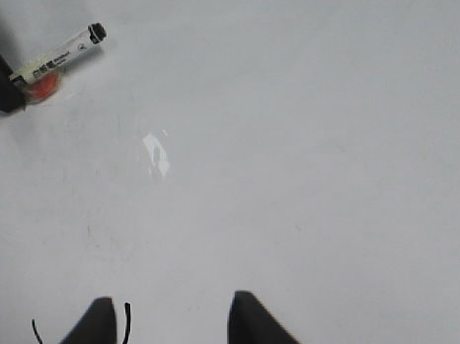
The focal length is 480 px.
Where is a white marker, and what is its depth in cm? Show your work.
Location: (93, 35)
Opposite edges: (13, 83), (104, 29)
Size in pixels = √((104 - 13)² + (83 - 29)²) = 106 px
Physical size ≈ 8.8 cm
Depth = focal length × physical size / size in pixels = 480 × 8.8 / 106 = 39.8 cm
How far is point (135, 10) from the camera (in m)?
0.418
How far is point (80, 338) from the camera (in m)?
0.091
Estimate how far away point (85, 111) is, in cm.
40.4
